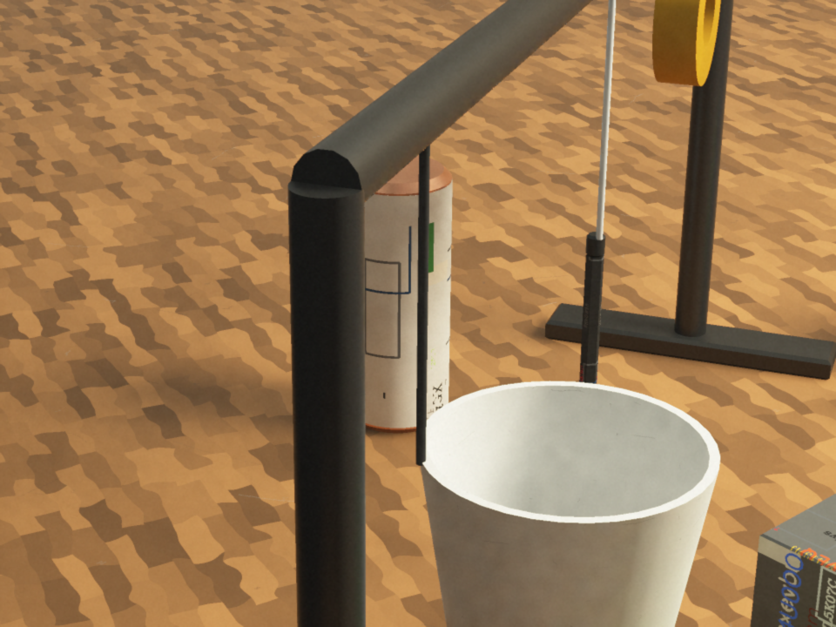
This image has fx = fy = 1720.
How far from the camera would you say the pencil seen at column 591, row 308 is?
1. 132 centimetres 2. 38 centimetres 3. 71 centimetres 4. 20 centimetres
-> 3
Which sits further from the lens, the can seen at column 400, row 298 or the spot at pixel column 490, row 21?
1. the spot at pixel column 490, row 21 2. the can seen at column 400, row 298
-> 2
Depth reading at the spot at pixel column 542, row 614?
1. 49 centimetres 2. 75 centimetres
-> 1
what's the real distance the pencil seen at column 591, row 308 to the spot at pixel column 332, row 567
1. 7 centimetres 2. 14 centimetres 3. 30 centimetres 4. 3 centimetres
-> 3
